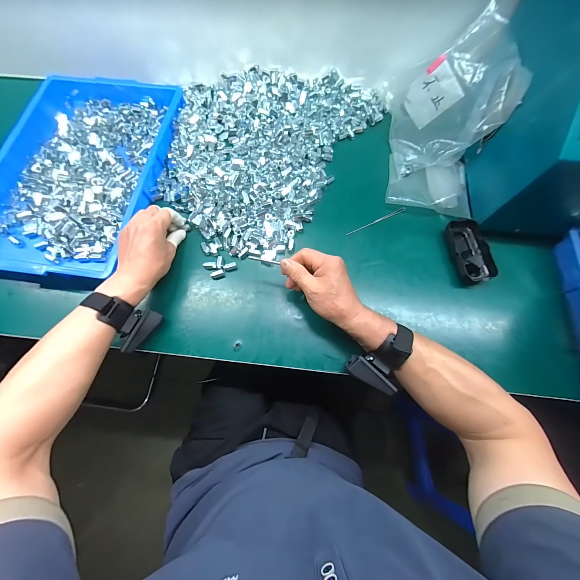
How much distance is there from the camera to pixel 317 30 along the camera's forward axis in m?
0.472

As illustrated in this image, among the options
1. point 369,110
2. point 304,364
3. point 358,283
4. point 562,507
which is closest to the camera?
point 562,507

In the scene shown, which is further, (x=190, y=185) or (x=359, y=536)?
(x=190, y=185)

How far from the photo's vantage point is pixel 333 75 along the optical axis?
1.690 feet

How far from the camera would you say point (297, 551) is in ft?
0.784

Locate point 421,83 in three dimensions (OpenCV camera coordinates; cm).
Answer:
(21.8, -34.2, 42.4)

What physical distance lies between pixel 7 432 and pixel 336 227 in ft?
1.582

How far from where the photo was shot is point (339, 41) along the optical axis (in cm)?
48.1

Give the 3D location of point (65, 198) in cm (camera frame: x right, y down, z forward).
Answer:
(-39.5, -16.0, 45.1)

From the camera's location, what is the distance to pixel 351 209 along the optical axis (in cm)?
47.9

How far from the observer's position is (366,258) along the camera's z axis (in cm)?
44.3

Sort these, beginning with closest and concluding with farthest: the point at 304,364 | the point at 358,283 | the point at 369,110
the point at 304,364 → the point at 358,283 → the point at 369,110

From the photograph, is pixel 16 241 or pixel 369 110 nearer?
pixel 16 241

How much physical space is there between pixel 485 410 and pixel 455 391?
36mm

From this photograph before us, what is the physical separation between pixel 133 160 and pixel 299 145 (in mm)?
328

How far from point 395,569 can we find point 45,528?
28.4cm

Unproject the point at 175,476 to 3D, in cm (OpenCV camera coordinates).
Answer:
(-19.7, 32.0, 43.8)

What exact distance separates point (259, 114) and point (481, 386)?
584 millimetres

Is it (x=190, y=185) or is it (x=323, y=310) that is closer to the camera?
(x=323, y=310)

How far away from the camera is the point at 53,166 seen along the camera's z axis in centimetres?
48.1

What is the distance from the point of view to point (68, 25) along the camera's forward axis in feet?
1.666

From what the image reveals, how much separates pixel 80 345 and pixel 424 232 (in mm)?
529

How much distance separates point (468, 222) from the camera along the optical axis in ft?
1.456
